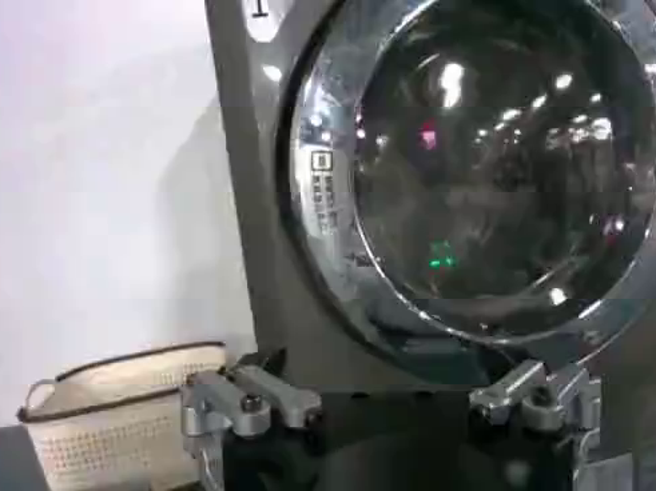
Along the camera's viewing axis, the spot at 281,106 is 54 centimetres out.
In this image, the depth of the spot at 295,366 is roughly 58 centimetres.
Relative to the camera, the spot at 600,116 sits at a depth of 56 centimetres.
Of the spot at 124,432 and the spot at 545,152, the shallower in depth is the spot at 545,152.
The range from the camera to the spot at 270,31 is 53 centimetres.
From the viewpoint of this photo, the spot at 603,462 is 61 centimetres away.
